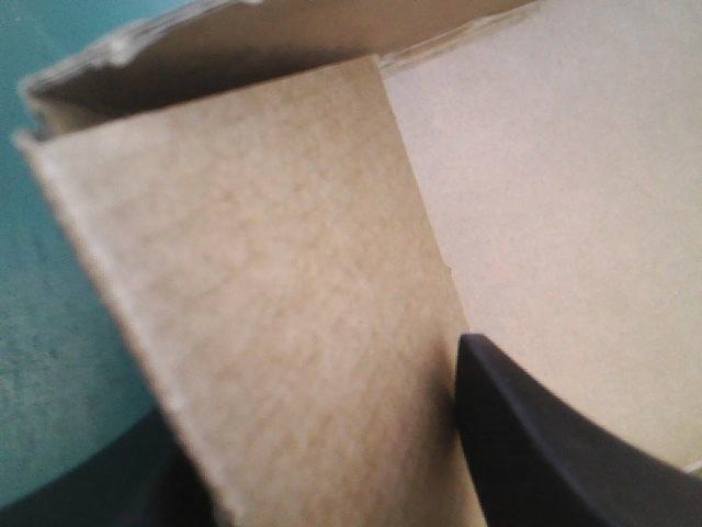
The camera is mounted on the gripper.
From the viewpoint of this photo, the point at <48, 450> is 0.17 m away.
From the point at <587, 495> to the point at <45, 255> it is 0.15 m.
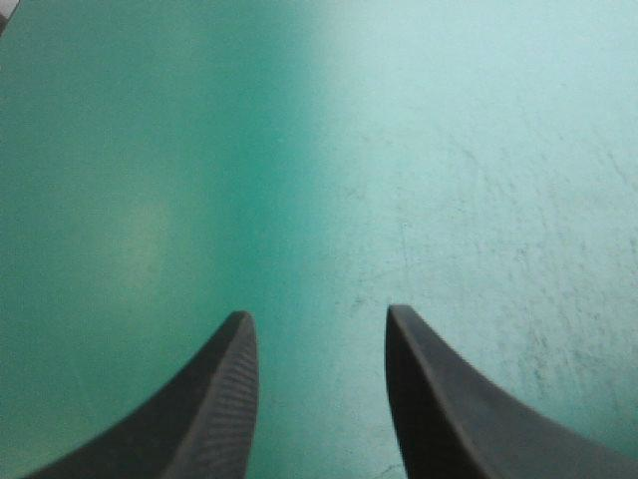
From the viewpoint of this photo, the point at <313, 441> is 0.27 m away.
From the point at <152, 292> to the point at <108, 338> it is 0.04 m.
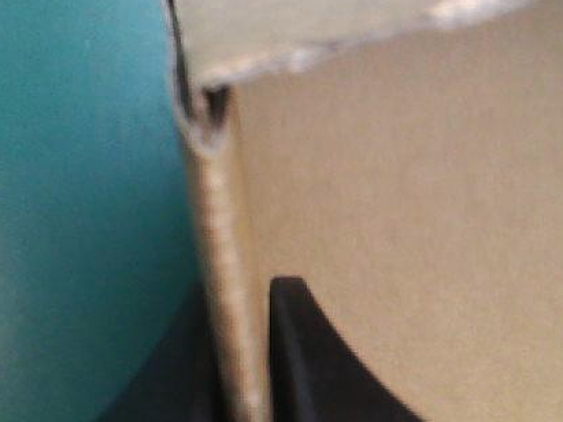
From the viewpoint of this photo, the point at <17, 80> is 0.21 m away.
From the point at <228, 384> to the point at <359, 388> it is 0.02 m.
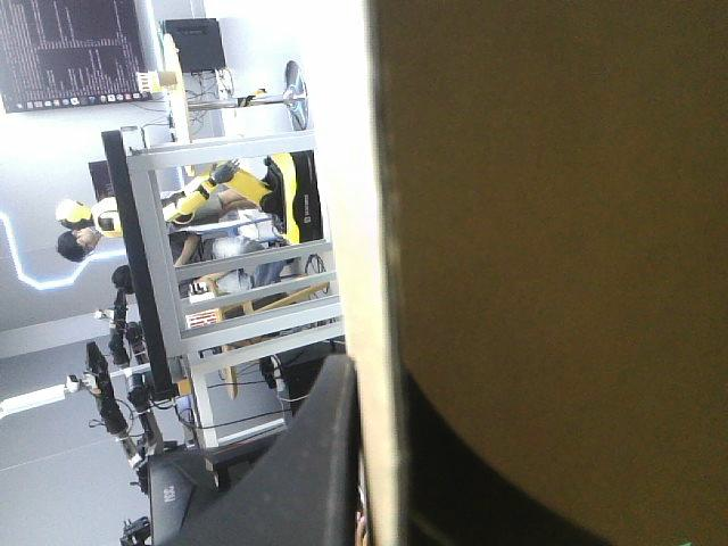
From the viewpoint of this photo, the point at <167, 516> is 1.76 m away.
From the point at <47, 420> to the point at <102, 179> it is 2.15 m.
